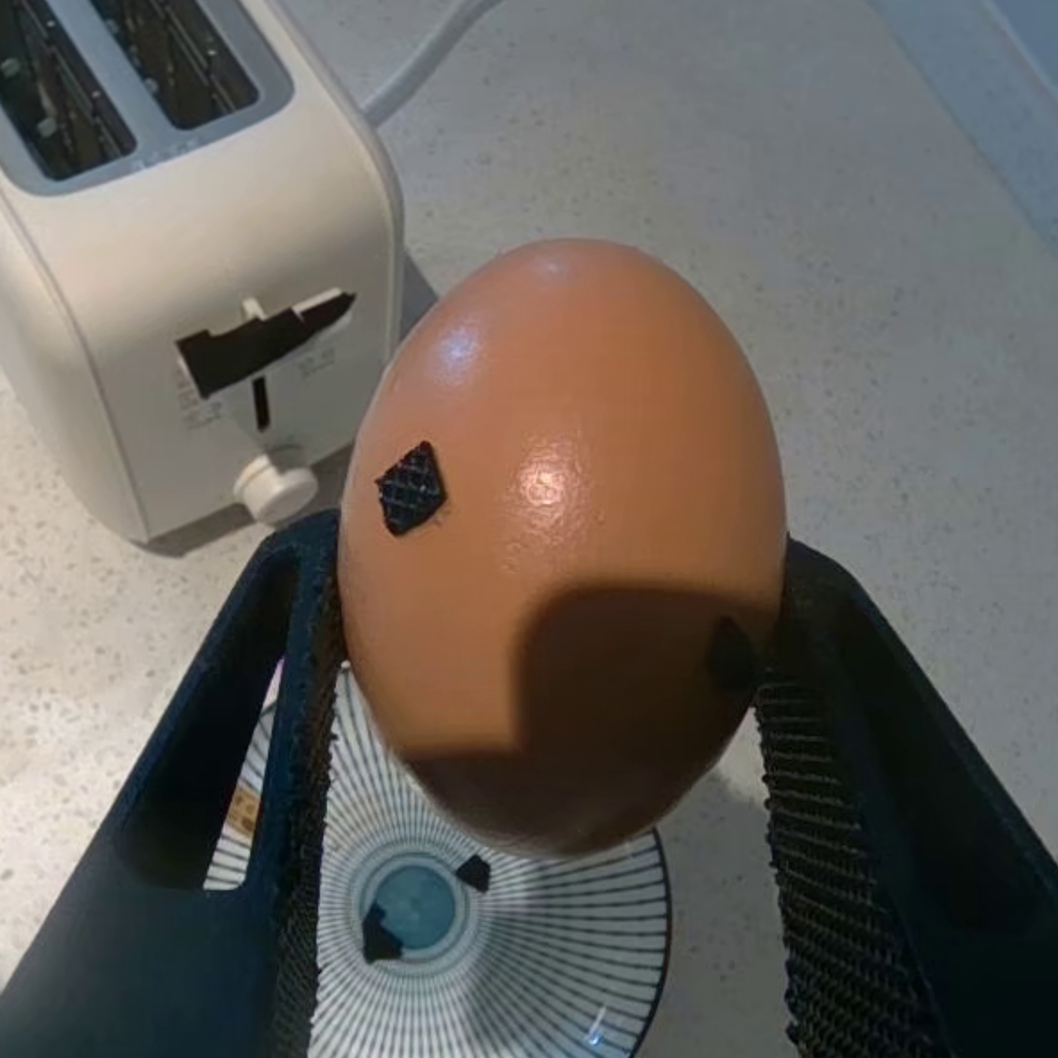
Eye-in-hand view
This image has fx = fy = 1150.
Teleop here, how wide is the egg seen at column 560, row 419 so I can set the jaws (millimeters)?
Best guess: 41 millimeters.

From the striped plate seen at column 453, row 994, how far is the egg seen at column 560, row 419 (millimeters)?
Around 362 millimeters.

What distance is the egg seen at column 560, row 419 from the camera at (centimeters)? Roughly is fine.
Around 9 centimeters.

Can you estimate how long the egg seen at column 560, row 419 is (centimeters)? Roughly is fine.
6 centimeters.

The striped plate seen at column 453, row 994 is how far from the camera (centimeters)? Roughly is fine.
It's roughly 42 centimeters from the lens.

